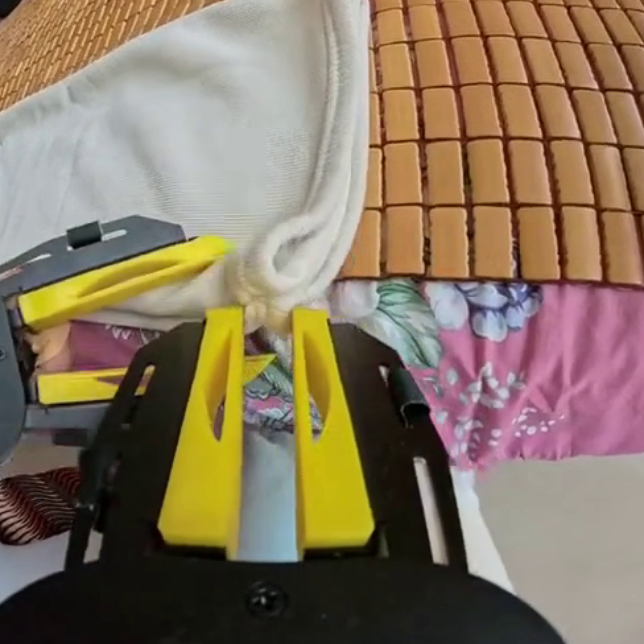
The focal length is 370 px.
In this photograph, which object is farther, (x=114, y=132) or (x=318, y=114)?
(x=114, y=132)

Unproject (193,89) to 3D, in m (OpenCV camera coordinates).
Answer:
(-0.103, -0.197, 0.261)

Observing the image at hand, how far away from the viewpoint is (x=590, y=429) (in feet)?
0.642

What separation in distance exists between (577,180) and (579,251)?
0.147 feet

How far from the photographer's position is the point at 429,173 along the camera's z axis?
0.720ft

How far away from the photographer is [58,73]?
0.410m

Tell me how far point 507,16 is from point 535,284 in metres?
0.206

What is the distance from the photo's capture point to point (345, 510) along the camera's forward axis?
0.064 metres

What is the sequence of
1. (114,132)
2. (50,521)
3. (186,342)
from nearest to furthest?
(186,342), (114,132), (50,521)

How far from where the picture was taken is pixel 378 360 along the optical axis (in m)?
0.099

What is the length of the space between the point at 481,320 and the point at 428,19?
9.09 inches

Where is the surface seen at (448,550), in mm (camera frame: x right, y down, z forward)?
(24, 41, 59)

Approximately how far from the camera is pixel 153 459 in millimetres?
67

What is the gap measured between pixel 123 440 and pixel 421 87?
0.883 ft

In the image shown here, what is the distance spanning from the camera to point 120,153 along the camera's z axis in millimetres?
286

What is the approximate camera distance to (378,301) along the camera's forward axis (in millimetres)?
224

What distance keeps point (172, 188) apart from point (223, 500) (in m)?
0.256

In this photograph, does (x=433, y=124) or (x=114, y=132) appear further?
(x=114, y=132)

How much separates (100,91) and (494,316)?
434 millimetres

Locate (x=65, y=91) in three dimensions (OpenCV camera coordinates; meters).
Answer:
(-0.307, -0.286, 0.328)

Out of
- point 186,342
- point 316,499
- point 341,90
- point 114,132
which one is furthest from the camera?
point 114,132

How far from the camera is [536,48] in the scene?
0.198 meters

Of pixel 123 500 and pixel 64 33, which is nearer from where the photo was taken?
pixel 123 500
